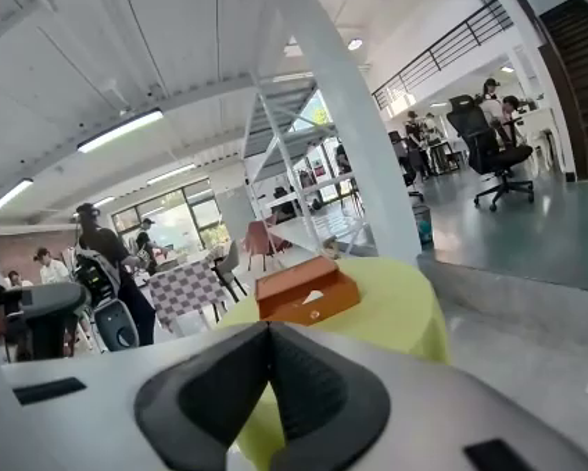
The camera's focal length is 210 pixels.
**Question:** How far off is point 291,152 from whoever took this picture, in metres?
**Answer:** The camera is 2.14 metres from point 291,152.

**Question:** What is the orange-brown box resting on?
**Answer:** It is resting on the round table with the yellow-green cover.

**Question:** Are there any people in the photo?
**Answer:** Yes, several people can be seen in the background.

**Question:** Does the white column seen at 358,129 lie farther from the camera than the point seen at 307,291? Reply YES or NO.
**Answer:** YES

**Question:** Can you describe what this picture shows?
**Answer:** It is a tilted view of a large, bright indoor workspace with people, chairs and tables, with a round yellow-covered table in front and dark gripper parts at the bottom.

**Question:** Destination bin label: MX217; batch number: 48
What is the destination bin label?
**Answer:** The destination bin label is MX217.

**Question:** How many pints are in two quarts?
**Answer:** Four pints

